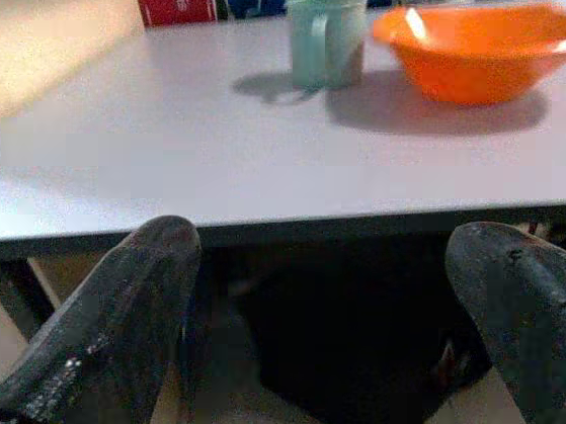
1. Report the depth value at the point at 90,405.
0.056 m
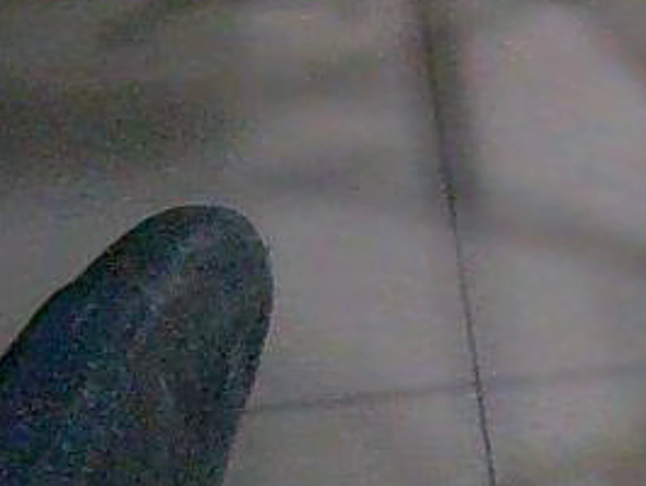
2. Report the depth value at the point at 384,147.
0.911 m
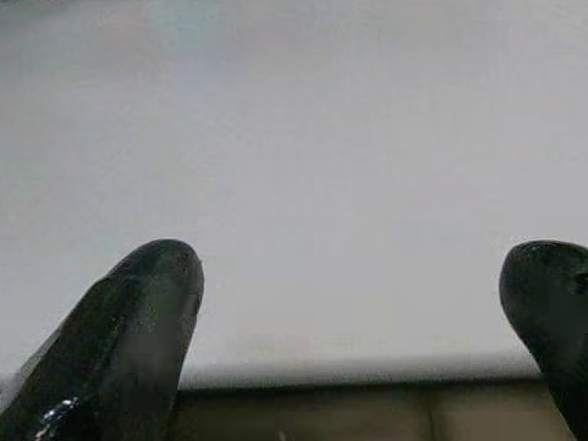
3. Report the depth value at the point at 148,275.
0.080 m
